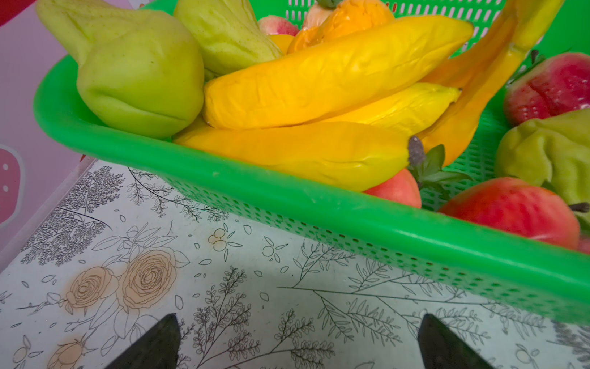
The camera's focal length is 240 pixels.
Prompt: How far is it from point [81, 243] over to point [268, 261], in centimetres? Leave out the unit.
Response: 14.9

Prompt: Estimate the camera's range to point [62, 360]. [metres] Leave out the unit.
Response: 0.146

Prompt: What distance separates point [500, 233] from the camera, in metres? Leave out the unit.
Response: 0.070

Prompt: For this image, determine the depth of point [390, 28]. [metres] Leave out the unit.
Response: 0.122

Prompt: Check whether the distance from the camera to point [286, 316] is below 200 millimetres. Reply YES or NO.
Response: YES

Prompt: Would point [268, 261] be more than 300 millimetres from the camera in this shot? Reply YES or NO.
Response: NO

